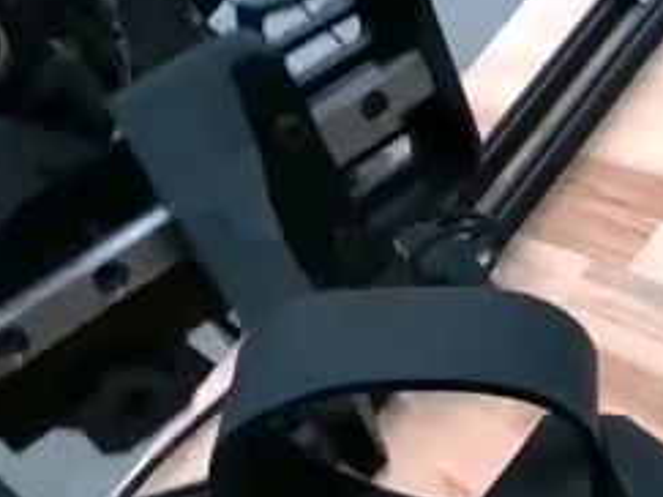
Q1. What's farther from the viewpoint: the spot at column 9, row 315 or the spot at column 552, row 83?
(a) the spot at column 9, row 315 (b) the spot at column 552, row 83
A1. b

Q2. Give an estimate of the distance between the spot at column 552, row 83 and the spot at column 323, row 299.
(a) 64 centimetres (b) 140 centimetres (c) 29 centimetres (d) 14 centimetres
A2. a

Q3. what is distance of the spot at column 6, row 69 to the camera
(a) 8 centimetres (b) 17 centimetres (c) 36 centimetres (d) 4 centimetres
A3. b

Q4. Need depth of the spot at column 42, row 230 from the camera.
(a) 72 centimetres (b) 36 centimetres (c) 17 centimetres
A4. c

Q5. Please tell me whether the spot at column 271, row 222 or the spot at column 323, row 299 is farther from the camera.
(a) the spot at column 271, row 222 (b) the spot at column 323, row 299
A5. a

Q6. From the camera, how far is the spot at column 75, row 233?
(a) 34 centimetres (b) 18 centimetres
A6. b

